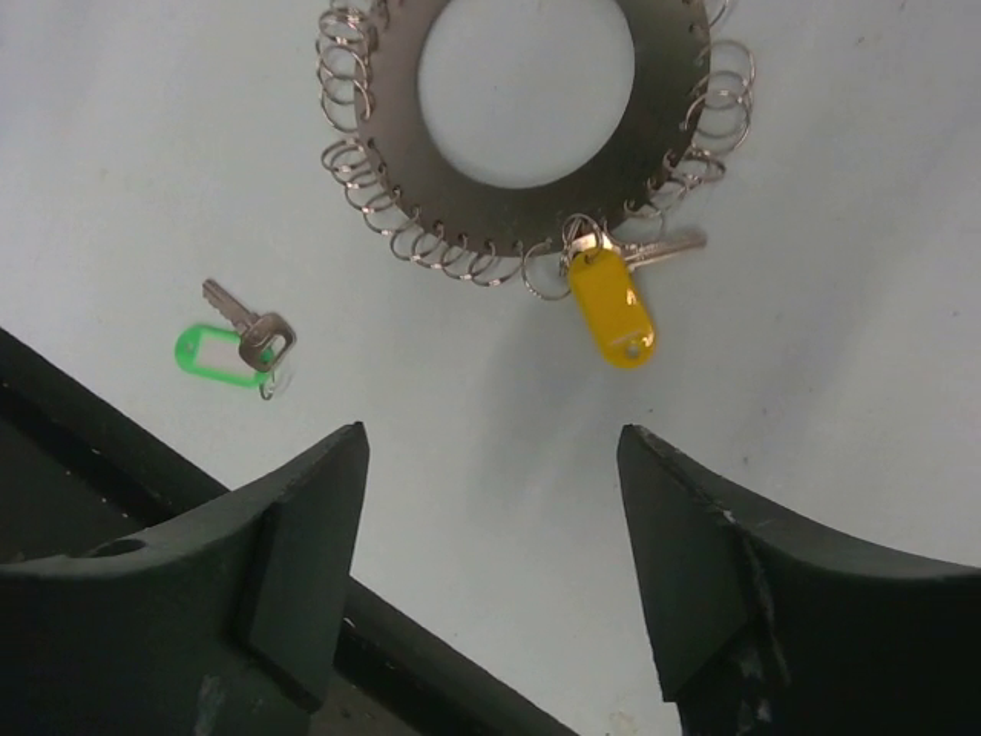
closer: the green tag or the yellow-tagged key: the yellow-tagged key
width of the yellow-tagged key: 23 millimeters
